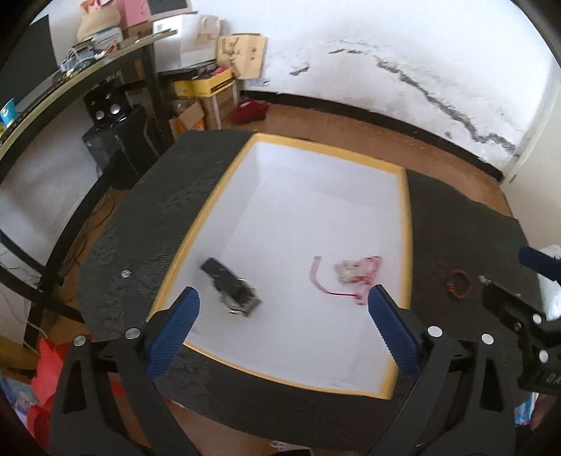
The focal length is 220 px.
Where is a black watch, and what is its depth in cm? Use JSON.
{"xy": [231, 284], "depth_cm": 23.6}
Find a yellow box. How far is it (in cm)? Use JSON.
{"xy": [407, 228], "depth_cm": 22.9}
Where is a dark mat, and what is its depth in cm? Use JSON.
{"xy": [147, 210], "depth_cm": 36.6}
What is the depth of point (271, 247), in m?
0.33
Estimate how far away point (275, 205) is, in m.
0.37
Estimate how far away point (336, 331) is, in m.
0.26
